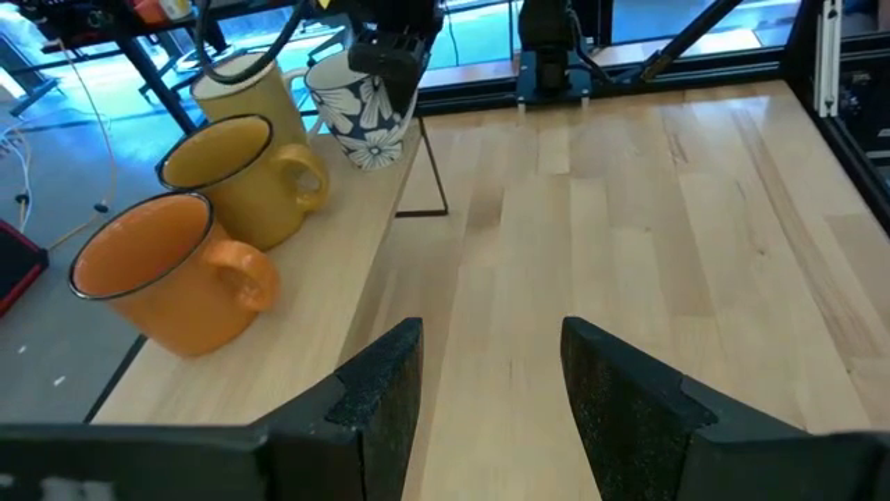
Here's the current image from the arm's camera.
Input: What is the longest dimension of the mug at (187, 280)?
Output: 140 millimeters
